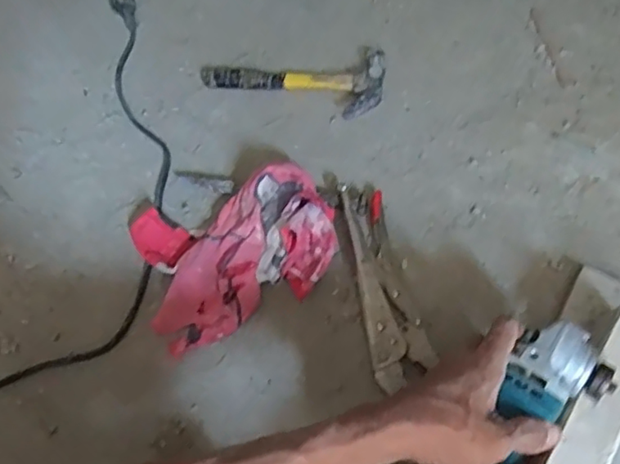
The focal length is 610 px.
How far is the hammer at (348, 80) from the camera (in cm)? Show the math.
Edges: (203, 82), (384, 62)
Actual span parallel to the image plane ≈ 22.4 cm
Span in the image = √((384 - 203)² + (82 - 62)²) = 182 px
Distance from the camera = focal length × actual span / span in the image = 610 × 22.4 / 182 = 75.1 cm
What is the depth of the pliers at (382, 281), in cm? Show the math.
Edges: (339, 188), (406, 383)
Actual span parallel to the image plane ≈ 20.0 cm
Span in the image = √((406 - 339)² + (383 - 188)²) = 206 px
Distance from the camera = focal length × actual span / span in the image = 610 × 20.0 / 206 = 59.2 cm
